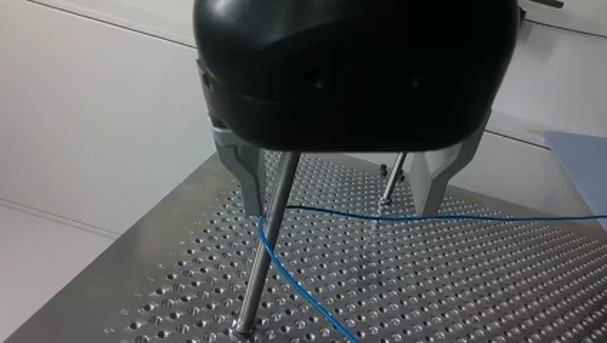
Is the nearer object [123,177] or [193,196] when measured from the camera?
[193,196]

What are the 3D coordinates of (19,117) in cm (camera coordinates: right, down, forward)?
(-88.9, -20.7, 133.9)

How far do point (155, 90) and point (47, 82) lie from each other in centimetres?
33.1

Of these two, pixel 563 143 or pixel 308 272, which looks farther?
pixel 563 143

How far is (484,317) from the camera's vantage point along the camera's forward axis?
420mm

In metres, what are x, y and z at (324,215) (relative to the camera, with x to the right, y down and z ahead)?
(0.019, 0.037, 0.528)

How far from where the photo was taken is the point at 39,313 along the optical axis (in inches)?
11.32

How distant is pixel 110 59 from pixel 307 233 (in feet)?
3.335

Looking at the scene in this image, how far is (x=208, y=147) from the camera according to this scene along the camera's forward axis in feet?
4.234

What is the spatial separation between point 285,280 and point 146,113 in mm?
1038

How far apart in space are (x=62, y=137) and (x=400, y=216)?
1184mm

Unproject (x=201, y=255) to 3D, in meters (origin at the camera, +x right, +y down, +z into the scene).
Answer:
(-0.097, 0.063, 0.392)

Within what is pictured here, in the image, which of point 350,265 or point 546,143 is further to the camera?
point 546,143

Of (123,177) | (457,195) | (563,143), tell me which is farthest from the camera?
(123,177)

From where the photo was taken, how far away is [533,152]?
3.793 ft

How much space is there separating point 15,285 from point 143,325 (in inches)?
44.25

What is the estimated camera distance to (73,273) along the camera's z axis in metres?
1.286

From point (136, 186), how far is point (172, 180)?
0.125 metres

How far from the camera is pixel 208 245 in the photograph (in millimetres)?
409

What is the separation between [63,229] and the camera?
144.5 cm

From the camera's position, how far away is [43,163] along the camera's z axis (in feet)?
4.570

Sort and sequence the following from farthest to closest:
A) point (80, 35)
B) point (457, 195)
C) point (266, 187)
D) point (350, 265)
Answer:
point (80, 35) > point (457, 195) > point (266, 187) > point (350, 265)

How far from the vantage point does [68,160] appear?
4.517 feet
